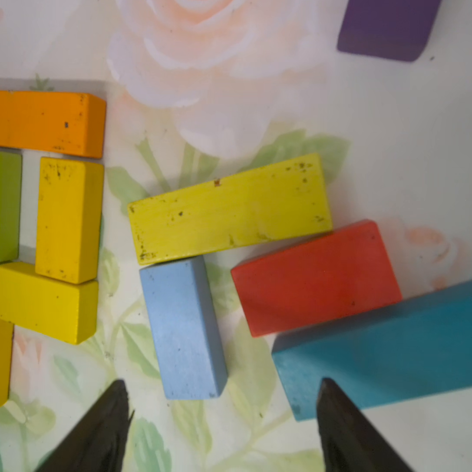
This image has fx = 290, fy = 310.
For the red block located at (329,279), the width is 1.2 inches.
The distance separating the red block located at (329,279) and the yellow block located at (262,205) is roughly 1.5 inches.
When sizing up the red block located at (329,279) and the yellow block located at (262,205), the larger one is the yellow block.
